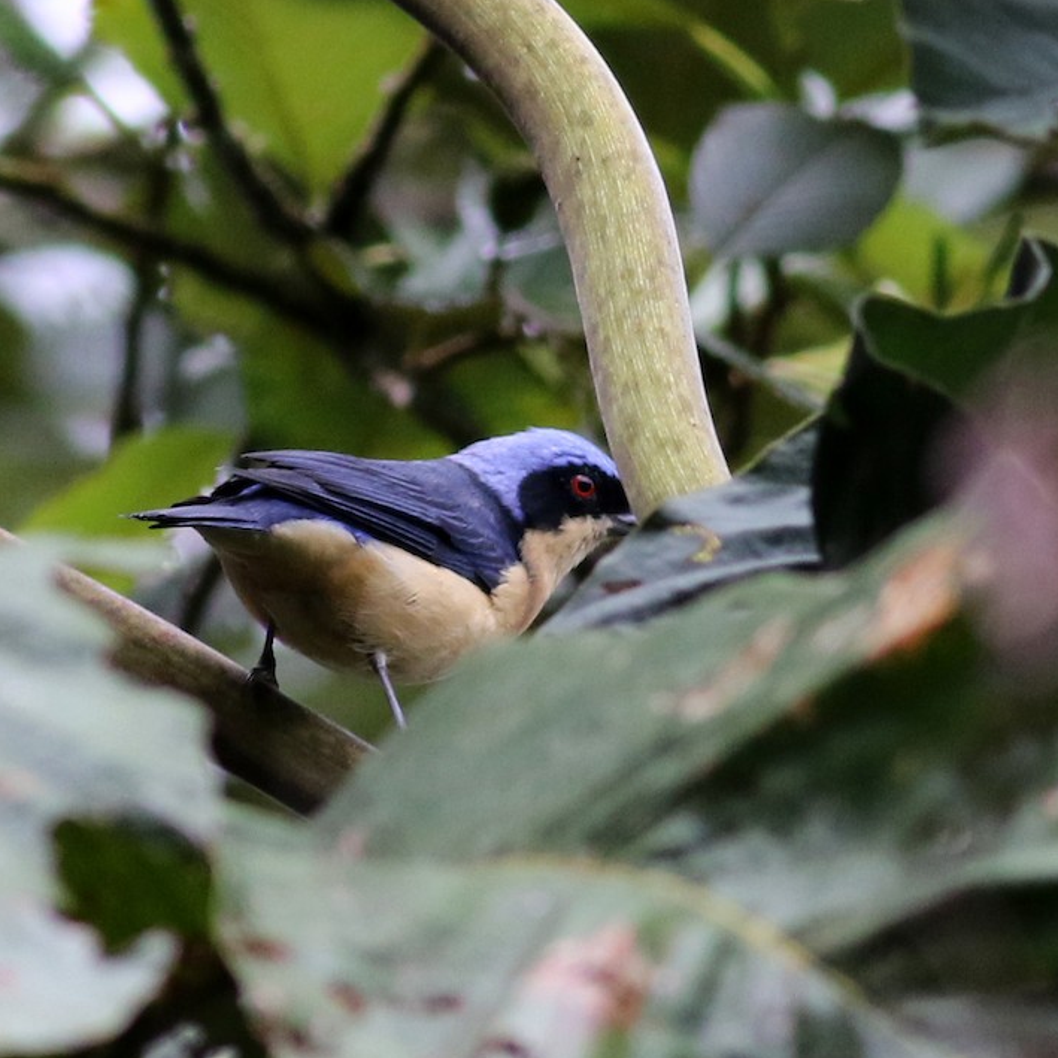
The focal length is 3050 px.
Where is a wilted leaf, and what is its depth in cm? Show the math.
Pixel: (788, 181)
Edges: (691, 191), (900, 167)
Size in pixels = √((900 - 691)² + (191 - 167)²) = 210 px
Actual size ≈ 5.7 cm
Distance from the camera = focal length · actual size / size in pixels = 3050 · 5.7 / 210 = 82.8 cm
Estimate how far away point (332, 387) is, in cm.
96.4
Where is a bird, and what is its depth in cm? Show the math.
Pixel: (403, 545)
Edges: (135, 517), (631, 517)
Size in pixels = 631 - 135 = 496 px
Actual size ≈ 15.0 cm
Distance from the camera = focal length · actual size / size in pixels = 3050 · 15.0 / 496 = 92.2 cm
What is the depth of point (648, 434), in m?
0.597
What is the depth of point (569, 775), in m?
0.505
